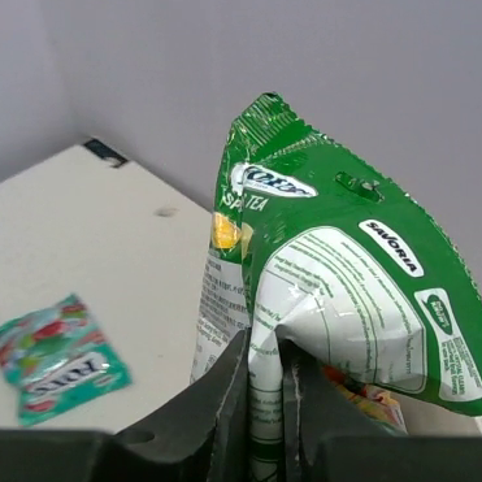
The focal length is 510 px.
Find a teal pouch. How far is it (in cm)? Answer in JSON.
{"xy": [55, 356], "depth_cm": 65.5}
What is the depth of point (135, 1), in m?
0.69
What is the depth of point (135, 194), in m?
0.89
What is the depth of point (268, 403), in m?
0.11
